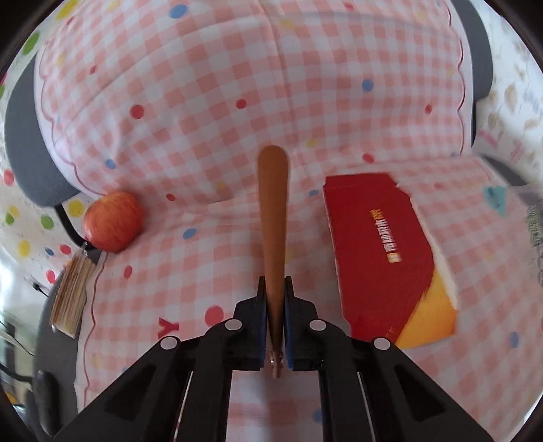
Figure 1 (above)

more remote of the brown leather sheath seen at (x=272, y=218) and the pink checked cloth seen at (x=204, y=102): the pink checked cloth
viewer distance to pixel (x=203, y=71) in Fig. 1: 126mm
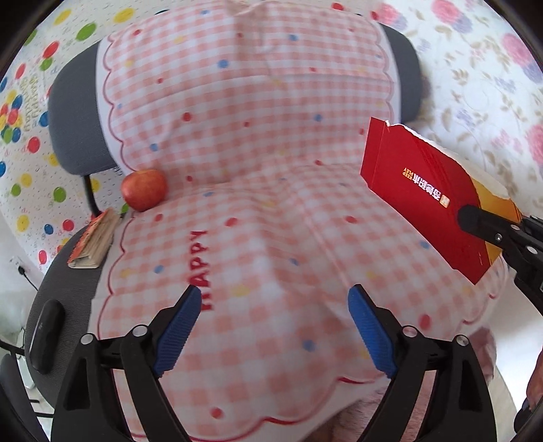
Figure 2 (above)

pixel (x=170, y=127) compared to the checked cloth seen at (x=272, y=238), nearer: the checked cloth seen at (x=272, y=238)
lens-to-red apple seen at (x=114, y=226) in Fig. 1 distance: 182mm
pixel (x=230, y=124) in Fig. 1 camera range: 171mm
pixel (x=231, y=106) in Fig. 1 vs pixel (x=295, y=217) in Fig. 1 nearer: pixel (x=231, y=106) in Fig. 1
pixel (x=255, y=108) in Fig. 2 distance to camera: 289mm
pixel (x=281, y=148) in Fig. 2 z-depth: 361mm
